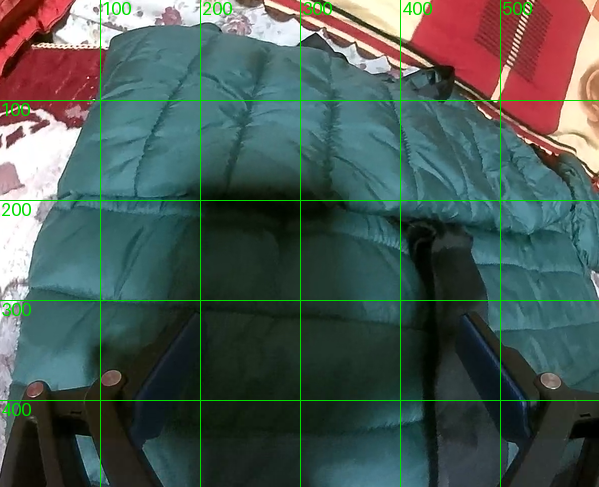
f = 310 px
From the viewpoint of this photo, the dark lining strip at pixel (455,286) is 15.5 cm away.
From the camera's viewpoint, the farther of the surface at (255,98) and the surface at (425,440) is the surface at (255,98).
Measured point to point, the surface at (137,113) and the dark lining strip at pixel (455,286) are 19.8 cm apart.
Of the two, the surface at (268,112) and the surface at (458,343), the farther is the surface at (268,112).
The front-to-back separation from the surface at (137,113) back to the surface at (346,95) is 4.8 cm.
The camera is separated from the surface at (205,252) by 13.5 cm.
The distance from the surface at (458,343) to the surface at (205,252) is 11.1 cm.
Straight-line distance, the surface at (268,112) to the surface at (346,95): 6.0 cm.
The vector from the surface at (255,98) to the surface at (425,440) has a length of 20.1 cm.
